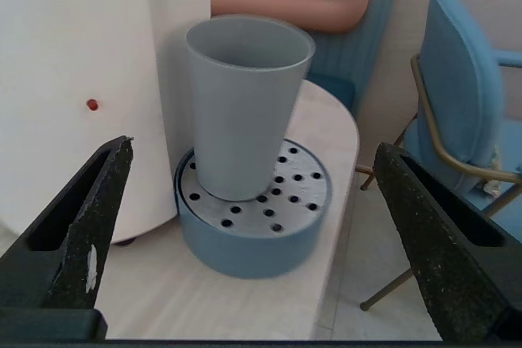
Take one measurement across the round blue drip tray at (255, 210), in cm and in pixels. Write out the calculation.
True span: about 12.0 cm
Edges: (180, 219), (330, 202)
Span in pixels = sqrt((330 - 180)^2 + (219 - 202)^2) = 151 px
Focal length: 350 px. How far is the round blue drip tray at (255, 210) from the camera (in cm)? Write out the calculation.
Depth = focal length * true span / span in pixels = 350 * 12.0 / 151 = 27.8 cm
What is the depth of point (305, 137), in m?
0.419
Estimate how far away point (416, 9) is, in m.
1.021
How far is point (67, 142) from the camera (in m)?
0.227
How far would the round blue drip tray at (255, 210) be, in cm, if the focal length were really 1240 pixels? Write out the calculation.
Depth = focal length * true span / span in pixels = 1240 * 12.0 / 151 = 98.5 cm
